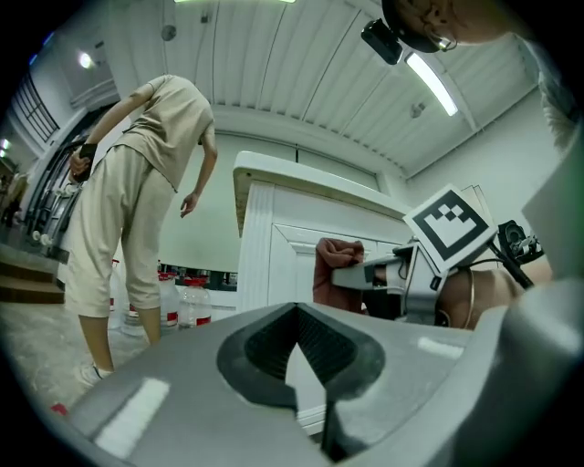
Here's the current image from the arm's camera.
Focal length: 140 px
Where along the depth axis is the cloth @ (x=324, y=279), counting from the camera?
20.6 centimetres

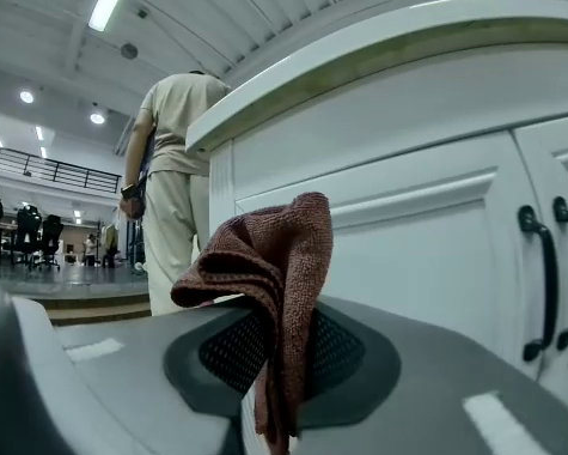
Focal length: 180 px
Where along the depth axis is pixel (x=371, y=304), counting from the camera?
13.9 centimetres

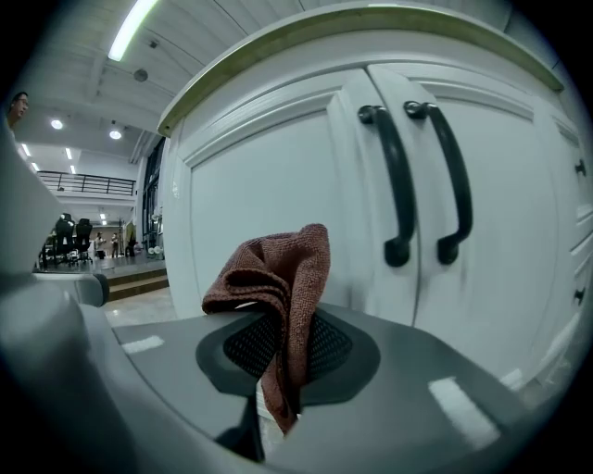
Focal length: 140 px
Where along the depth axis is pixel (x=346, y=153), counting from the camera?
9.6 centimetres

